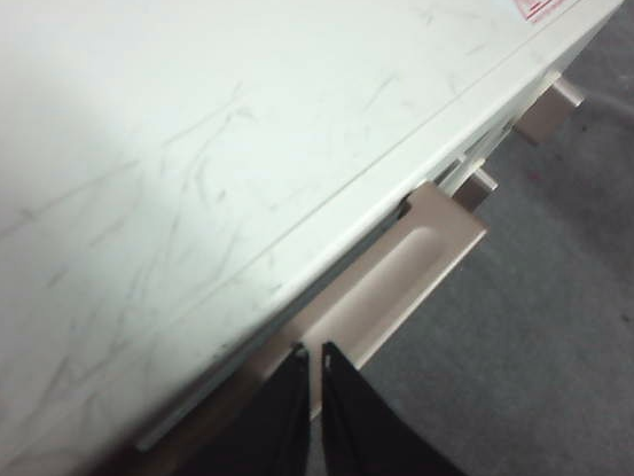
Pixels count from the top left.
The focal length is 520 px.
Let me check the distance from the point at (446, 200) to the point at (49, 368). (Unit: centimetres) About 12.4 centimetres
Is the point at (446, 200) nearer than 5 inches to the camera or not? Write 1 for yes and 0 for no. 0
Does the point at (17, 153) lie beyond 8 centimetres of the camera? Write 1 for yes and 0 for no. 1
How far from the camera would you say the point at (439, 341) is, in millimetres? About 363 millimetres
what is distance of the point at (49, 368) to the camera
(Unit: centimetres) About 11.4 centimetres
